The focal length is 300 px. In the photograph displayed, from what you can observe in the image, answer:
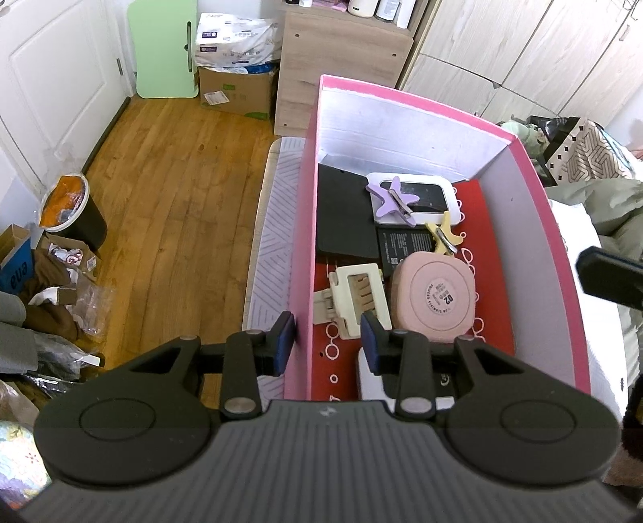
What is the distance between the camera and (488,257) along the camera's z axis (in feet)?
0.872

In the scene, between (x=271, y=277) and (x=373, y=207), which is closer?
(x=271, y=277)

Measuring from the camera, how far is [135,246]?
0.918m

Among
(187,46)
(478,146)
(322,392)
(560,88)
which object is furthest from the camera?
(187,46)

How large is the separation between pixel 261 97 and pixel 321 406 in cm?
134.6

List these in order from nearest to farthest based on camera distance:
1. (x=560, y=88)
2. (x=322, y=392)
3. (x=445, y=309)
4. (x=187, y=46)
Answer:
1. (x=322, y=392)
2. (x=445, y=309)
3. (x=560, y=88)
4. (x=187, y=46)

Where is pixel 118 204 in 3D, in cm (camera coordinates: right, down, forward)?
(-82.1, -16.6, 96.6)

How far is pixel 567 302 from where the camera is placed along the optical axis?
6.97 inches

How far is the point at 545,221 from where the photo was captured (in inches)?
8.32

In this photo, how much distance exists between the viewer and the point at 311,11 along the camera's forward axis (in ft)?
2.564

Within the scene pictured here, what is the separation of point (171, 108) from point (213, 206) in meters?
0.673

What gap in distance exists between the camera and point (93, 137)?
3.263 feet

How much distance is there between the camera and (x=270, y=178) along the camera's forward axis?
291mm

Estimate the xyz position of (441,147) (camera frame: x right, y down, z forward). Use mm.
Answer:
(110, -96, 264)

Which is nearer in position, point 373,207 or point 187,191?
point 373,207

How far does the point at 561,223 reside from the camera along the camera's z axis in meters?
0.384

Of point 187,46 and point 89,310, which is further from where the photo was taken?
point 187,46

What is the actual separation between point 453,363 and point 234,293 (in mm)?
905

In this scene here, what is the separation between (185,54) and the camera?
107.3cm

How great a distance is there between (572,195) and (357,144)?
0.653 metres

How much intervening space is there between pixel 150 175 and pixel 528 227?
4.111 feet

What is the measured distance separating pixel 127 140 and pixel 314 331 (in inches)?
54.86

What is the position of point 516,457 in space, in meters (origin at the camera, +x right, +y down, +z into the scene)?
(0.037, 0.041, 0.038)
